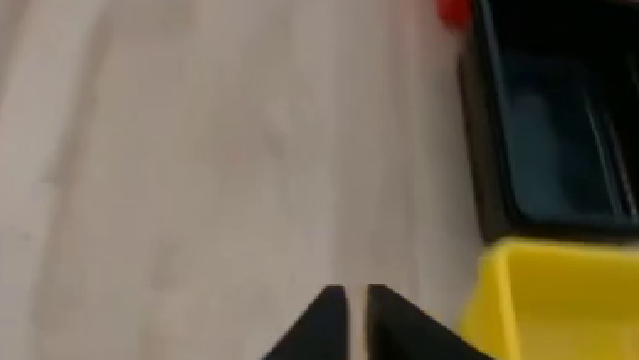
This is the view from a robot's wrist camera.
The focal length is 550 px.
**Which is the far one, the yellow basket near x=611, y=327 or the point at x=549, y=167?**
the point at x=549, y=167

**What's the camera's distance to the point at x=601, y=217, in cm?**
about 25.7 cm

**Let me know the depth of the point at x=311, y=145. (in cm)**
about 31.3 cm

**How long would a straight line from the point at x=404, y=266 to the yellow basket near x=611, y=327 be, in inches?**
about 4.4 in

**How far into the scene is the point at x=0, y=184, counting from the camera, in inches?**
about 10.4 in

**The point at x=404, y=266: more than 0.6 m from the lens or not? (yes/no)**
no

